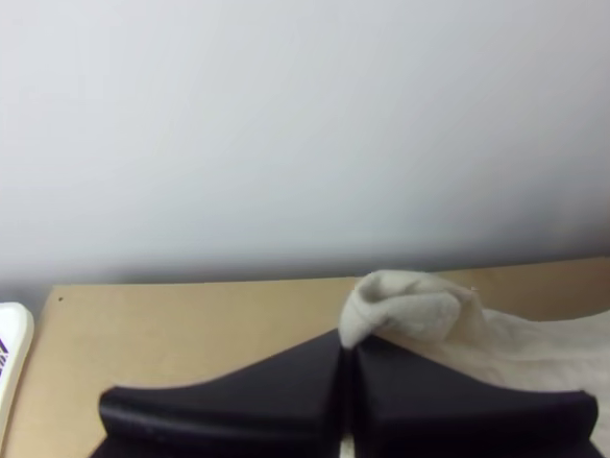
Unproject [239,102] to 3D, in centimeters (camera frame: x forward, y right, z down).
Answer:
(42.1, -8.3, -15.5)

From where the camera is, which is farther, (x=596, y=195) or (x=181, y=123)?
(x=596, y=195)

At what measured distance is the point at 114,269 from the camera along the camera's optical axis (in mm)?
537

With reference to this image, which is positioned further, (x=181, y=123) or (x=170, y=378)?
(x=181, y=123)

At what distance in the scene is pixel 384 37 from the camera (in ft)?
1.270

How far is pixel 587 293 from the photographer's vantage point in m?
0.420

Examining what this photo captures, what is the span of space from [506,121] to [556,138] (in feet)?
0.387

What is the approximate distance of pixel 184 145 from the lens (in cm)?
44.5

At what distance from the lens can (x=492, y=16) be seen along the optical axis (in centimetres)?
36.9

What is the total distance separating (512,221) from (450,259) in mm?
134

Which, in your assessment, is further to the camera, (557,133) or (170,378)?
(557,133)

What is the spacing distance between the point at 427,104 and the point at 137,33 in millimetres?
383

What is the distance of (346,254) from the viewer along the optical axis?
0.564m

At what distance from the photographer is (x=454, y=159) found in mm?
488

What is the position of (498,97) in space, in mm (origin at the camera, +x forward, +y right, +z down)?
(437, 271, -193)

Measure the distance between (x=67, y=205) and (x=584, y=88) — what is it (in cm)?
84.8

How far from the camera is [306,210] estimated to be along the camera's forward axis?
0.514 metres

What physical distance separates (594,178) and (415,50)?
1.515 feet

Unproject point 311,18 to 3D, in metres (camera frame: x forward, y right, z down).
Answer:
(0.370, 0.001, -0.247)

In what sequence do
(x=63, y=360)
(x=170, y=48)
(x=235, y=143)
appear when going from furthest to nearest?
(x=235, y=143)
(x=170, y=48)
(x=63, y=360)

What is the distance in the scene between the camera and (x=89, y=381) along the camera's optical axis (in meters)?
0.297

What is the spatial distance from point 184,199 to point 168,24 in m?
0.239

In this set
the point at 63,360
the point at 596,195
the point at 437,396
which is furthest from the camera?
the point at 596,195
